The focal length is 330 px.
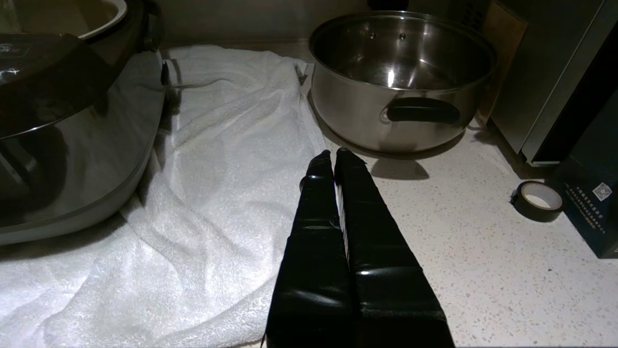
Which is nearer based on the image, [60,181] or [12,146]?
[12,146]

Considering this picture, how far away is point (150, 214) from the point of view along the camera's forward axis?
37.0 centimetres

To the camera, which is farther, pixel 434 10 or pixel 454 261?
pixel 434 10

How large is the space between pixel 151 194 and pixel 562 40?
0.488 meters

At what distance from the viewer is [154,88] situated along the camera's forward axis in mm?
413

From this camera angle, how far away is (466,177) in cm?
42.8

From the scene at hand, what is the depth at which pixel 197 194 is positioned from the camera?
0.397 metres

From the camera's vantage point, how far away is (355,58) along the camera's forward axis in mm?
541

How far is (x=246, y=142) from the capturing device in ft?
1.527

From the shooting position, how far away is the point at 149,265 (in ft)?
1.085

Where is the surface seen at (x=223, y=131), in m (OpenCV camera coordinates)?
(-0.122, -0.061, 0.479)

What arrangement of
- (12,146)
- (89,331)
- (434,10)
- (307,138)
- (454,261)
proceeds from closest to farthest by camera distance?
(12,146) → (89,331) → (454,261) → (307,138) → (434,10)

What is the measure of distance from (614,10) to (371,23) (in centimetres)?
30.9

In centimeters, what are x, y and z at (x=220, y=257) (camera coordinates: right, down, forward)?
(-9.0, 8.5, 33.8)

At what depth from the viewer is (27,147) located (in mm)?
250

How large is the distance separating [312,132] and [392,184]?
5.58 inches

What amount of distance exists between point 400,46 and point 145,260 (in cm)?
47.9
